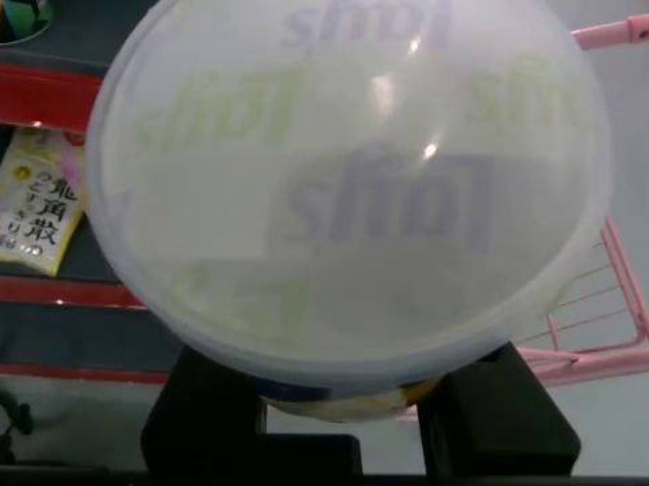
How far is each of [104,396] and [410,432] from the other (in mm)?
758

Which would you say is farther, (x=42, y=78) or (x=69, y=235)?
(x=69, y=235)

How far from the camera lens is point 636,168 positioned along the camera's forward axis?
1874 mm

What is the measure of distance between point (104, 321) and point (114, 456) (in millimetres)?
311

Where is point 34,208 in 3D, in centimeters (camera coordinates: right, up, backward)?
(-42.9, 5.1, -62.7)

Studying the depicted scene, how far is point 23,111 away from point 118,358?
803 mm

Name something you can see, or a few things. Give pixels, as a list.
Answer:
- chip can [353, 189]

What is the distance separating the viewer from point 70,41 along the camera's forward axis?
0.287 meters

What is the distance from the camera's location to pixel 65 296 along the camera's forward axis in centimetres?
64.0

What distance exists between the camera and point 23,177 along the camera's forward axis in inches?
25.18

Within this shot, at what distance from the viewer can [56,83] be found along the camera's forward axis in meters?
0.284

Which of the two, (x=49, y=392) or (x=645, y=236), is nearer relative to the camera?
(x=49, y=392)

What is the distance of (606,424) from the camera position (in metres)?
1.366

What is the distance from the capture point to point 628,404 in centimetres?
141.0

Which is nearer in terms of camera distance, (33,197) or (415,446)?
(33,197)

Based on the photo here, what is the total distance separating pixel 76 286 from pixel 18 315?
45.9cm

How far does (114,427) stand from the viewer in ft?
3.298

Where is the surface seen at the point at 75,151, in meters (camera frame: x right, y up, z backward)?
(-0.317, 0.116, -0.541)
